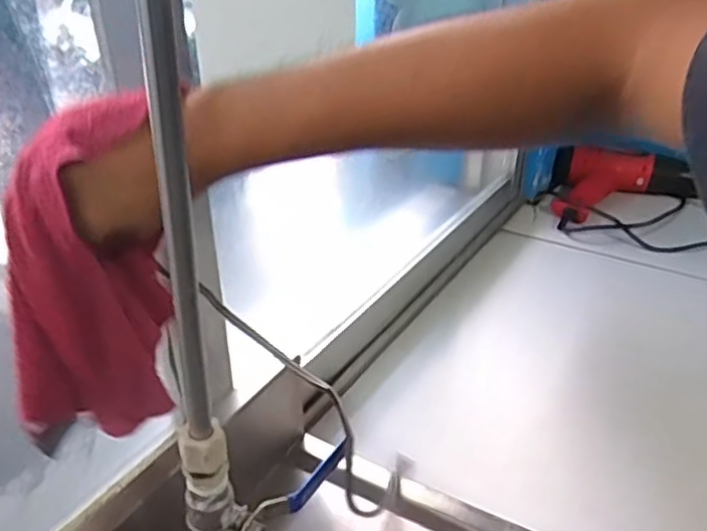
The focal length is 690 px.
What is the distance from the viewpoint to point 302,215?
1.30 metres

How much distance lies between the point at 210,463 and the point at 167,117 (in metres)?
0.20

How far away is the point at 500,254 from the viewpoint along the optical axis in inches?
41.52

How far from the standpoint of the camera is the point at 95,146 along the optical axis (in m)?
0.39

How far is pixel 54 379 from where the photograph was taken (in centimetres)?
45.1

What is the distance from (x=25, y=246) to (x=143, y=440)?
9.64 inches

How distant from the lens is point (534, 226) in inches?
43.66

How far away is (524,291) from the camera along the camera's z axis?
3.286 feet

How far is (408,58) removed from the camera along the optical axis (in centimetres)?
35.2

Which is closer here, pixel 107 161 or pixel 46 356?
pixel 107 161

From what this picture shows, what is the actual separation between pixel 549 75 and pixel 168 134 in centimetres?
17.6

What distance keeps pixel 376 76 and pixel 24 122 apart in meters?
0.22

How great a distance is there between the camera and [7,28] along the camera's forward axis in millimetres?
403

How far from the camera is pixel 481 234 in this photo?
3.547ft

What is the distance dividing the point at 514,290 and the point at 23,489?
0.71 metres

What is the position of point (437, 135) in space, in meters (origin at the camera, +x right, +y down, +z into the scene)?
(0.044, -0.067, 0.375)

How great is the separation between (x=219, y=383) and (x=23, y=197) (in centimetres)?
23.8

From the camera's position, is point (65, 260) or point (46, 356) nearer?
point (65, 260)

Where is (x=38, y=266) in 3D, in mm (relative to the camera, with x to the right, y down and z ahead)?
(-188, 2, 409)

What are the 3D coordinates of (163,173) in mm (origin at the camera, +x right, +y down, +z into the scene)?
(-79, -37, 291)
